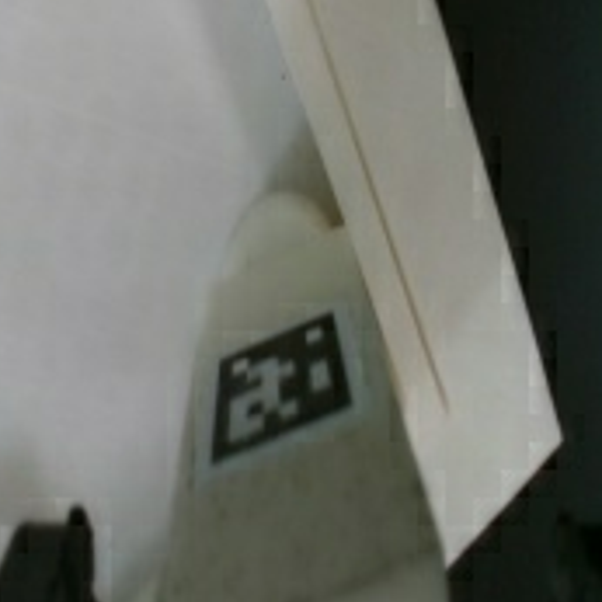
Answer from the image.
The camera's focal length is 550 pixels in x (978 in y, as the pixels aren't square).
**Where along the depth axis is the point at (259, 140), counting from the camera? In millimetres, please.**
approx. 140 mm

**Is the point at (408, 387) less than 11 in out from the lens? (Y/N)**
Y

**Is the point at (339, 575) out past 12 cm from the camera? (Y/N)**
N

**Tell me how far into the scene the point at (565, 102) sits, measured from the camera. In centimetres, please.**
approx. 14.5 cm

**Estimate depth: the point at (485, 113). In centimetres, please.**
approx. 14.4 cm

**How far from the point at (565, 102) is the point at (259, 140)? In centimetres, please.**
approx. 8.0 cm

